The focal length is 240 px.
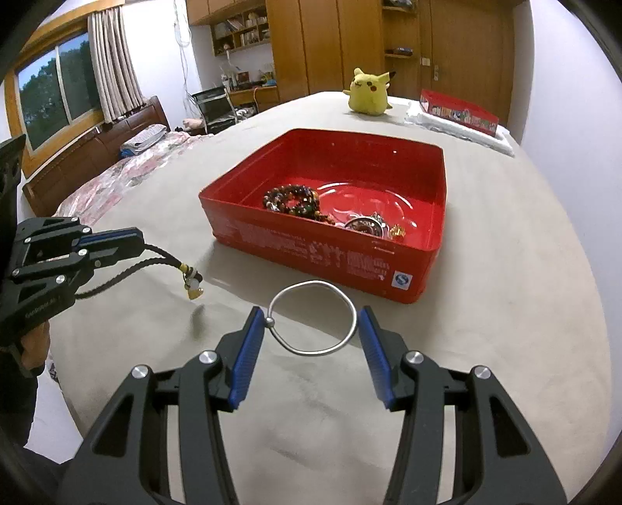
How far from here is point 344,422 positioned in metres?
0.136

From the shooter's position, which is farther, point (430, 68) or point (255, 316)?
point (430, 68)

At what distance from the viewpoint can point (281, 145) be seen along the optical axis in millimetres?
354

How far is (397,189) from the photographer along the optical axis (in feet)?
1.071

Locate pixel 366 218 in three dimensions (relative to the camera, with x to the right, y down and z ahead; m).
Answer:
(0.063, -0.042, 0.266)

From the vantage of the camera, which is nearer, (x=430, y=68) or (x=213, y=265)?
(x=213, y=265)

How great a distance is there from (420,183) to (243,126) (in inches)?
23.95

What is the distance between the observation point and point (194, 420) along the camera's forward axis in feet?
0.157

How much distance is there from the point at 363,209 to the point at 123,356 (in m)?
0.336

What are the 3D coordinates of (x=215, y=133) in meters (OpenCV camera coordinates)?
(-1.040, -1.318, 2.191)

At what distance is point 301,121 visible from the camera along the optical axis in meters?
0.632

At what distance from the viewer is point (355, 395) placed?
0.150 metres

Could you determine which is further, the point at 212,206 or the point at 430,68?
the point at 430,68

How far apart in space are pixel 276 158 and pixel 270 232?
0.192 m

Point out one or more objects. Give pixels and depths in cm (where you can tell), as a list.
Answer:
- red tin (295, 241): 20.9 cm
- silver bangle (314, 318)
- black braided cord (167, 261)
- yellow plush toy (369, 93): 58.0 cm
- bed (128, 171): 148.4 cm
- beaded bracelet (295, 198)

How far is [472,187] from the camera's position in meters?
0.329

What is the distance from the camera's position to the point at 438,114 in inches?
21.66

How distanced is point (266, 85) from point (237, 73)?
867 millimetres
